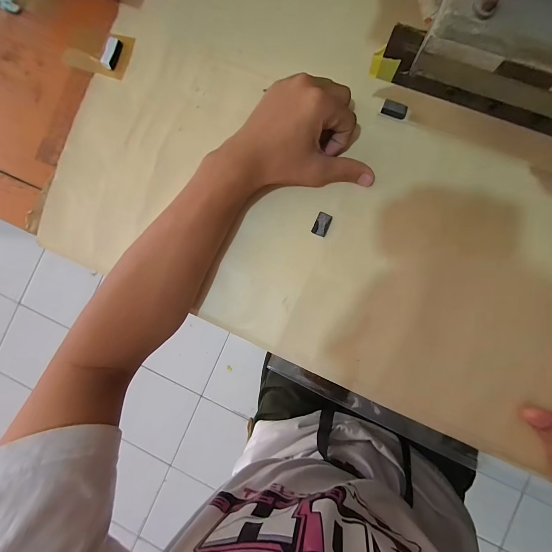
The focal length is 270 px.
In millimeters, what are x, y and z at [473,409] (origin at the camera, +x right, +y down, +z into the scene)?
(182, 123, 246)

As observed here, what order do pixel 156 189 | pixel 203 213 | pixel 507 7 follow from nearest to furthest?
pixel 507 7 → pixel 203 213 → pixel 156 189

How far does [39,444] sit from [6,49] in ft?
1.492

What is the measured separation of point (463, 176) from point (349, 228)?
0.391ft

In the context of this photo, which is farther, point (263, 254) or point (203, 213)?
point (263, 254)

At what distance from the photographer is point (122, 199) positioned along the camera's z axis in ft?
0.970

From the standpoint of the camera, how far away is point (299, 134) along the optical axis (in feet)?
0.748

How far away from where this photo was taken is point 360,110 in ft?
0.889

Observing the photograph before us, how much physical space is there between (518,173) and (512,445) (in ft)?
0.829

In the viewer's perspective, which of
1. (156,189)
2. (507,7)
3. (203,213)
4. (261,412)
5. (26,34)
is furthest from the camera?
(261,412)

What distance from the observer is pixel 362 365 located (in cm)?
26.2

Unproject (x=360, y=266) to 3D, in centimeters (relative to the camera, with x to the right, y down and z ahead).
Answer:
(8.3, -1.0, 26.0)

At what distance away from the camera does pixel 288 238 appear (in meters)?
0.270

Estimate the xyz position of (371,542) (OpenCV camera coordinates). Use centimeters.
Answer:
(7.8, 21.8, 21.9)

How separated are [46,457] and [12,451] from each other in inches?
0.88

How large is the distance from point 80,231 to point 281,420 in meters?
0.445

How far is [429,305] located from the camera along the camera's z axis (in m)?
0.256

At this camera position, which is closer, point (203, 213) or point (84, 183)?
point (203, 213)

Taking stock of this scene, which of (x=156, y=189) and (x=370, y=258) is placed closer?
(x=370, y=258)

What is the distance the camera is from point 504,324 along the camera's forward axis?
251 millimetres

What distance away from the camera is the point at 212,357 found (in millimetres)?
1151

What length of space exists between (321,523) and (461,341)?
19.7 centimetres

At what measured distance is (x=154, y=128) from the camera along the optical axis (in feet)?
0.963
